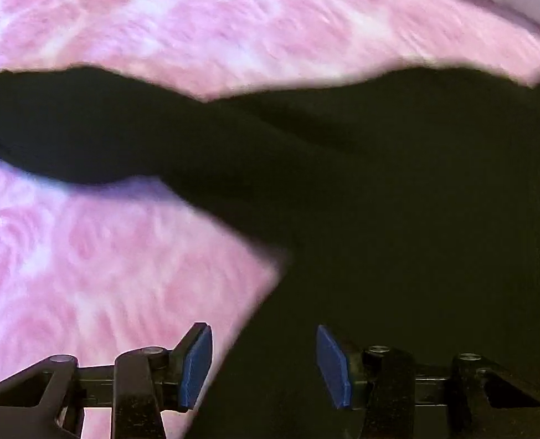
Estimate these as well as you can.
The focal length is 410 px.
Can you tell how much farther the camera is from pixel (538, 118) than from pixel (360, 399)? Tell me briefly.
20.3 centimeters.

distance camera pixel (267, 235)
Answer in a sentence.
It's about 25.9 centimeters away.

Give me the depth of pixel (399, 434). Tell me briefly.
Somewhere near 6.1 centimeters.

How far does pixel (351, 353) lie from the point of view of this shot? Answer in a sentence.
The depth is 9.7 centimeters.

depth of pixel (131, 188)
Tell me briefly.
Roughly 28.6 centimeters.

depth from camera for pixel (290, 415)
Answer in a sentence.
The camera is 20.3 centimeters from pixel (290, 415).

